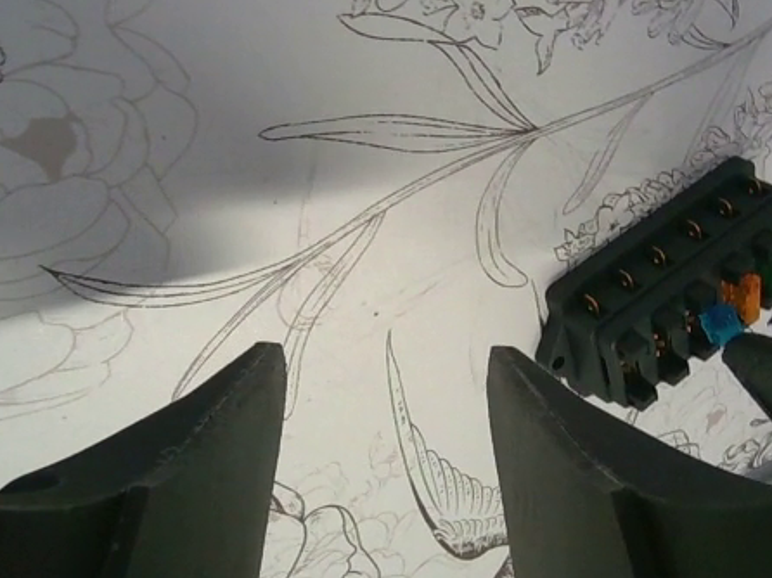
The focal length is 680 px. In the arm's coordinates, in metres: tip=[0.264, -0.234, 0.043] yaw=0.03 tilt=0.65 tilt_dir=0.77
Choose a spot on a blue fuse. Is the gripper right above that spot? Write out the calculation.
Blue fuse: at (720, 321)
Spot straight below the gripper: (297, 287)
Offset right in the picture: about 0.132 m
Offset up in the picture: about -0.029 m
Picture right, in the arm's axes = (cos(yaw), sin(yaw)) = (cos(0.03), sin(0.03)) = (1.000, 0.030)
Picture up, in the arm's axes = (-sin(yaw), cos(yaw)) = (-0.030, 1.000)
Move = offset right * picture right + offset up * picture up = 0.132 * (1.000, 0.030) + (-0.029) * (-0.030, 1.000) = (0.133, -0.025) m
Goal = tip + move = (0.264, -0.234) + (0.133, -0.025) = (0.397, -0.259) m
Distance to move = sqrt(0.133^2 + (-0.025)^2) = 0.135 m
Lined up (within 0.02 m)? 0.135 >= 0.02, so no
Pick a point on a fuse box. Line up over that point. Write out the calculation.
Fuse box: at (686, 281)
Spot straight below the gripper: (297, 287)
Offset right in the picture: about 0.126 m
Offset up in the picture: about -0.018 m
Picture right, in the arm's axes = (cos(yaw), sin(yaw)) = (cos(0.03), sin(0.03)) = (1.000, 0.030)
Picture up, in the arm's axes = (-sin(yaw), cos(yaw)) = (-0.030, 1.000)
Move = offset right * picture right + offset up * picture up = 0.126 * (1.000, 0.030) + (-0.018) * (-0.030, 1.000) = (0.127, -0.014) m
Goal = tip + move = (0.264, -0.234) + (0.127, -0.014) = (0.391, -0.248) m
Distance to move = sqrt(0.127^2 + (-0.014)^2) = 0.128 m
Lined up before moving (within 0.02 m)? 0.128 >= 0.02, so no
